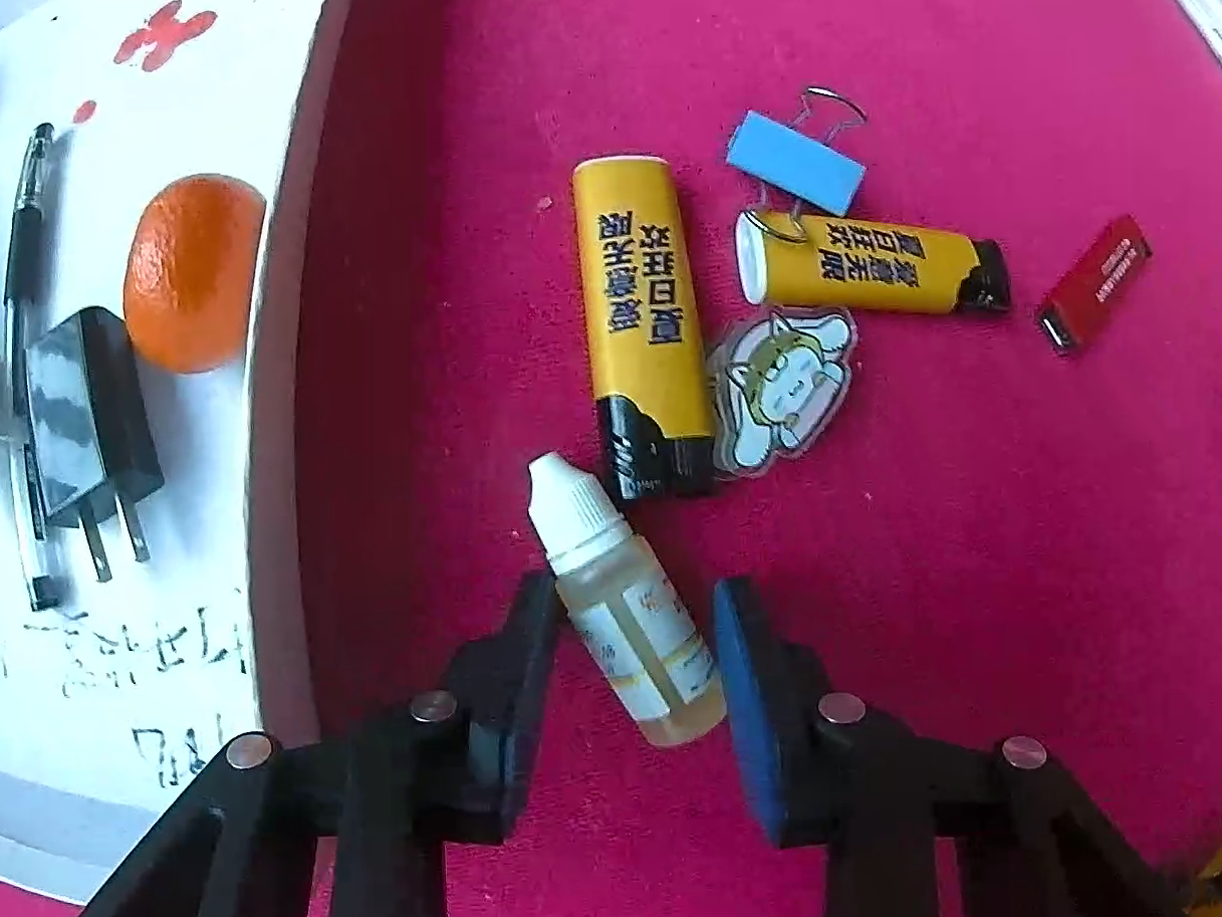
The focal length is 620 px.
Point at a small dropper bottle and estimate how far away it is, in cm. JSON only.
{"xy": [616, 584], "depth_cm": 10.7}
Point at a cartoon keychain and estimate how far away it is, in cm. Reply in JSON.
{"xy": [781, 393], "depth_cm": 12.4}
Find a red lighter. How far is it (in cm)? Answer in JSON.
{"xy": [1097, 282], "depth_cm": 15.1}
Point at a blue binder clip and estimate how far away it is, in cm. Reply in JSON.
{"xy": [796, 162], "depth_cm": 13.2}
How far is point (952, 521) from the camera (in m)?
0.140
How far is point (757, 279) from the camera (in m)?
0.132
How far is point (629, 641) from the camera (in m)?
0.105
